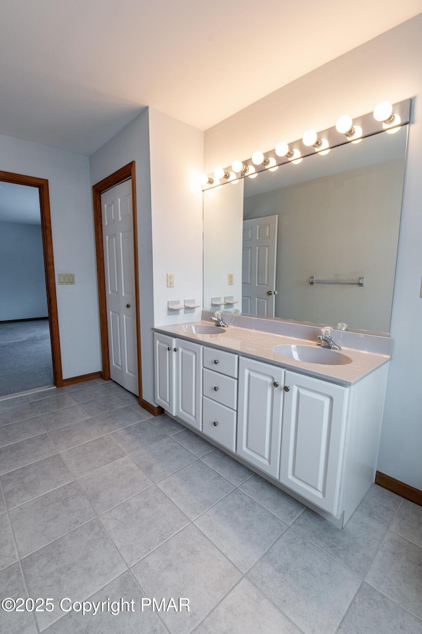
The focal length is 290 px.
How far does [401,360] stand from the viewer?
150 cm

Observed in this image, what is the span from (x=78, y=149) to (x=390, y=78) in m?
2.57

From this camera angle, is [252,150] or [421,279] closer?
[421,279]

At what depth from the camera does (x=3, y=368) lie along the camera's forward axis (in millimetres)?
3562

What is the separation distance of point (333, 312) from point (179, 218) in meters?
1.37

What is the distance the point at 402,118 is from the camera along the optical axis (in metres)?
1.40

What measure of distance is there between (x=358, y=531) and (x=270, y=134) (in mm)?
2308

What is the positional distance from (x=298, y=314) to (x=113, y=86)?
6.09 feet

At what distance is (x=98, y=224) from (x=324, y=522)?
298 centimetres

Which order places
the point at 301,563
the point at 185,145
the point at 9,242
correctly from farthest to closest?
the point at 9,242
the point at 185,145
the point at 301,563

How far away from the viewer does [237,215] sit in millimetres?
2266

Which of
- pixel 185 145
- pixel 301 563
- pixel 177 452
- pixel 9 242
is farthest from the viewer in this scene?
pixel 9 242

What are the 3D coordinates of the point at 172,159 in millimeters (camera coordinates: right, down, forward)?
(-295, -1201, 2223)

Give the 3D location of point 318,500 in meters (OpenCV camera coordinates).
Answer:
(0.49, 0.83, 1.32)

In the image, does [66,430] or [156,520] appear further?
[66,430]

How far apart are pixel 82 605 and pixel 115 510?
1.38 ft

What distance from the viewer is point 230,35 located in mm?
1438

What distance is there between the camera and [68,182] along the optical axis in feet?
9.38

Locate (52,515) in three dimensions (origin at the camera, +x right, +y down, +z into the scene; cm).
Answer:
(-78, 98, 144)

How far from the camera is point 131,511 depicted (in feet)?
4.79

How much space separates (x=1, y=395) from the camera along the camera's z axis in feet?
9.13

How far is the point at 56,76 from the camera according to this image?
68.1 inches

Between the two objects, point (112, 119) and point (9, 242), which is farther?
point (9, 242)
